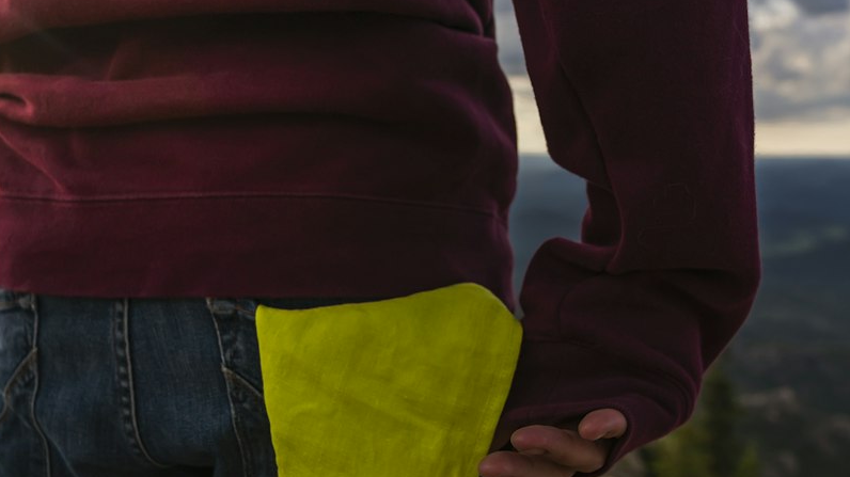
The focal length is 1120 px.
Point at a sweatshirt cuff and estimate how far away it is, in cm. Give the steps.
Pixel: (586, 390)
Edge pixels: (510, 385), (690, 414)
Apparent size = sqrt((690 - 510)**2 + (414 - 385)**2) = 182 px
Real size ~ 11.5 cm
Distance = focal length * real size / apparent size = 1120 * 11.5 / 182 = 70.8 cm
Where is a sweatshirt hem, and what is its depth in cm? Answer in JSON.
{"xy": [239, 245], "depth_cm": 71.1}
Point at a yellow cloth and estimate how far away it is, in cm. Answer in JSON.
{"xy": [386, 414], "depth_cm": 72.5}
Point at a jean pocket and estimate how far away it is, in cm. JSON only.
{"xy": [12, 415], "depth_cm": 79.5}
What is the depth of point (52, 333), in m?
0.771
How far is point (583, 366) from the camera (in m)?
0.717
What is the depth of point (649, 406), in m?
0.695
